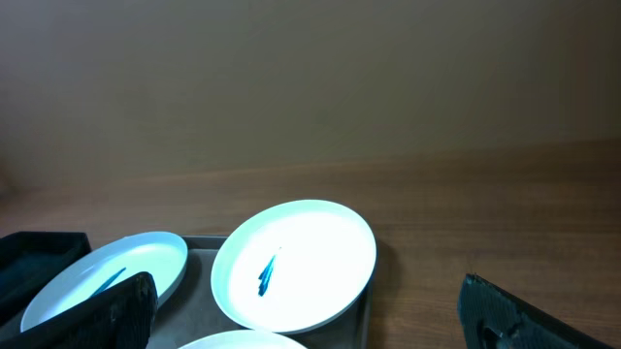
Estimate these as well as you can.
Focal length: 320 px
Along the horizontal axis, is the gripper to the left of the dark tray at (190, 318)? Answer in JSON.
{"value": false}

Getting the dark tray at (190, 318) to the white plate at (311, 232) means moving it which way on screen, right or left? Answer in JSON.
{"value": "right"}

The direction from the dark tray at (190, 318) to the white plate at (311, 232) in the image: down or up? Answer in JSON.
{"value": "up"}

